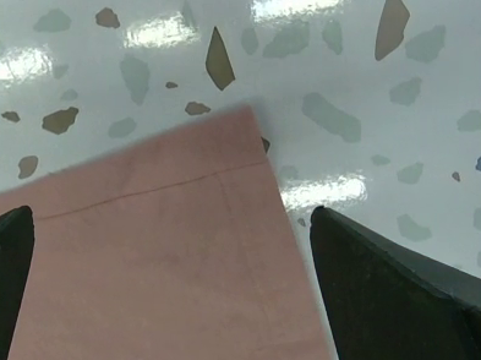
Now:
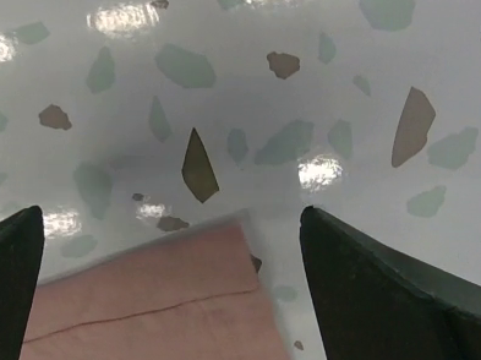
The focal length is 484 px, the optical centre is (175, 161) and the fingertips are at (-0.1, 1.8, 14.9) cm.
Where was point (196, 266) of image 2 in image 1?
[216, 145]
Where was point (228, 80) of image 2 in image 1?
out of view
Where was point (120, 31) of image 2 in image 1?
out of view
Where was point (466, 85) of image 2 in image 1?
out of view
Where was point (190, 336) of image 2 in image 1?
[210, 206]
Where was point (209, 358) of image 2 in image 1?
[226, 228]
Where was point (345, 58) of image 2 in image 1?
out of view
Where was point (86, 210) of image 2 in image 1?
[128, 96]
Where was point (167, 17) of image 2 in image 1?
out of view
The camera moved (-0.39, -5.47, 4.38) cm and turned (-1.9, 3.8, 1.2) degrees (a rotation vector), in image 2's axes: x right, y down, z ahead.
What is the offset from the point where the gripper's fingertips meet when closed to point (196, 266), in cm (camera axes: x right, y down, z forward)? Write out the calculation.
Same point in image 1: (216, 145)
Lens distortion: small
Corrected for the turn = (216, 145) rotated by (1.9, -3.8, -1.2) degrees = (183, 128)
Shift in y = 128 - 266 = -138 px
Pixels from centre = 128 - 161 = -33 px
Depth = (focal length * move down - pixels from centre * move ahead) / shift = (484 * (-5.47) - (-33) * 4.38) / (-138) = (-2647.48 - (-144.54)) / (-138) = -2502.94 / (-138) = 18.1 cm
Right of the camera = (x - centre x) * depth / focal length = (196 - 175) * 18.1 / 484 = 0.8 cm
Down from the camera = (y - centre y) * depth / focal length = (266 - 161) * 18.1 / 484 = 3.9 cm
From the fingertips = (right, down, depth) - fingertips = (0.8, 3.9, 18.1) - (-0.1, 1.8, 14.9) = (0.9, 2.1, 3.2) cm
Would the fingertips close on that exact spot? no
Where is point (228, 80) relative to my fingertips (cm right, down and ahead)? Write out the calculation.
Same point in image 1: out of view, so can't triangulate
Estimated depth: about 15.9 cm
Right of the camera = (x - centre x) * depth / focal length = (228 - 175) * 15.9 / 484 = 1.7 cm
Down from the camera = (y - centre y) * depth / focal length = (80 - 161) * 15.9 / 484 = -2.7 cm
From the fingertips = (right, down, depth) - fingertips = (1.7, -2.7, 15.9) - (-0.1, 1.8, 14.9) = (1.8, -4.5, 1.0) cm
Would the fingertips close on that exact spot? no
